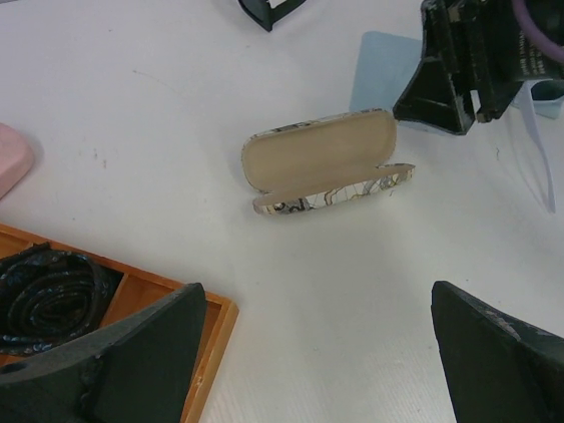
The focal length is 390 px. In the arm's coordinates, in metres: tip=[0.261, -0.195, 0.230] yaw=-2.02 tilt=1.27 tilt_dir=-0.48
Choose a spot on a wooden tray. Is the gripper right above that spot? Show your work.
Wooden tray: pixel (141, 288)
Where the gripper would land: (300, 352)
Offset right in the picture ≈ -0.140 m
Offset up in the picture ≈ 0.053 m
Picture right, in the arm's axes = (cos(yaw), sin(yaw)) = (cos(-2.02), sin(-2.02)) = (-0.434, -0.901)
Picture up, in the arm's axes = (-sin(yaw), cos(yaw)) = (0.901, -0.434)
Move = offset right × picture right + offset up × picture up = -0.140 × (-0.434, -0.901) + 0.053 × (0.901, -0.434) = (0.109, 0.103) m
Target = tip + move = (0.261, -0.195) + (0.109, 0.103) = (0.370, -0.092) m
Distance to move = √(0.109² + 0.103²) = 0.150 m
Lined up (within 0.02 m)? 0.150 ≥ 0.02, so no
